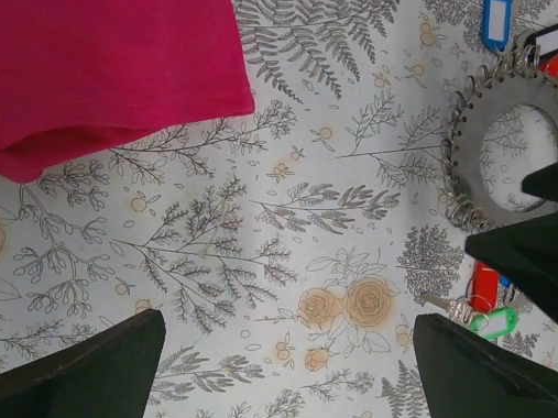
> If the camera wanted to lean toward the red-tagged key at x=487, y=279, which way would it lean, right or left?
right
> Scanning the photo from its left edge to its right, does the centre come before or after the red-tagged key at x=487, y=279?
before
